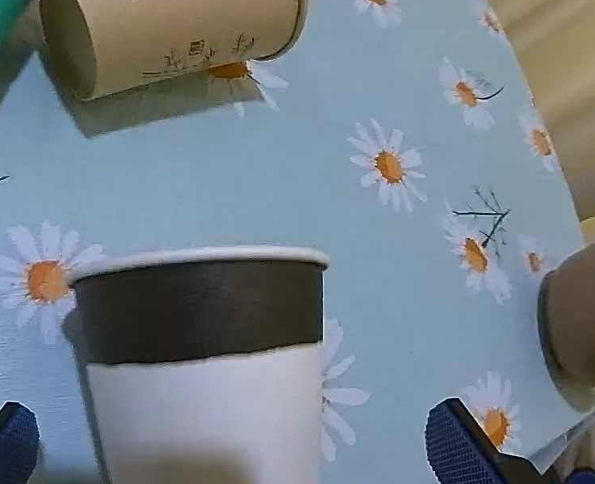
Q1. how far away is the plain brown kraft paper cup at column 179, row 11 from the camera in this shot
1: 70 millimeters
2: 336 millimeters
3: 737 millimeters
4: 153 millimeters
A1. 4

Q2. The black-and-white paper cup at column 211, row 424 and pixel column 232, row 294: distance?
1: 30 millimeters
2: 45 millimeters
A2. 1

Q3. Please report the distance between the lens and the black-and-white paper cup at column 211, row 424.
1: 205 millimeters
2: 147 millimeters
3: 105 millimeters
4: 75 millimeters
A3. 3

